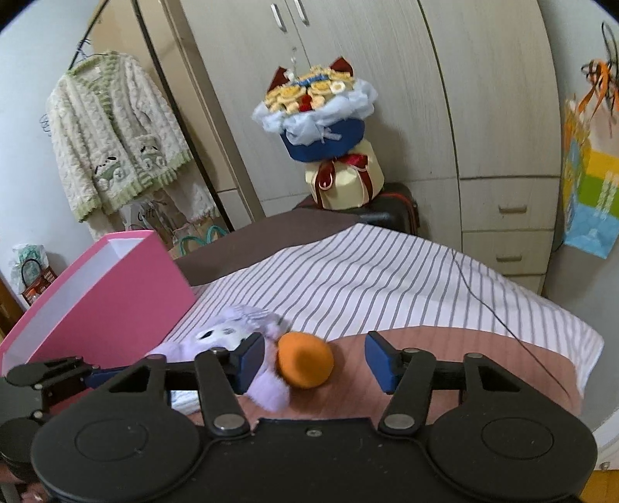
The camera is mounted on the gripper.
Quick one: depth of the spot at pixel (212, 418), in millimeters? 56mm
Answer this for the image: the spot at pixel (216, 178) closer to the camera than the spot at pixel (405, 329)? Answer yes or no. no
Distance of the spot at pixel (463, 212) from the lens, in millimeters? 821mm
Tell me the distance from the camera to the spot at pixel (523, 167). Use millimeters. 641mm
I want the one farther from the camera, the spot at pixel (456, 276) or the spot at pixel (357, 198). the spot at pixel (357, 198)
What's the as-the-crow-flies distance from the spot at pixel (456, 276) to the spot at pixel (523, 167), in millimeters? 662mm
